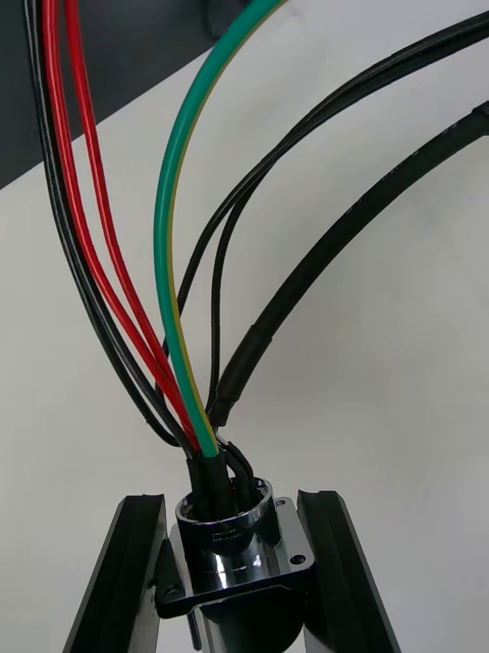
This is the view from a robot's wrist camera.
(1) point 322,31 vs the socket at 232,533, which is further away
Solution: Point 322,31.
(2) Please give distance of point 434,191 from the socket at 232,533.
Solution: 23.1 cm.
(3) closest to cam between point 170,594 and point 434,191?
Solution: Point 170,594.
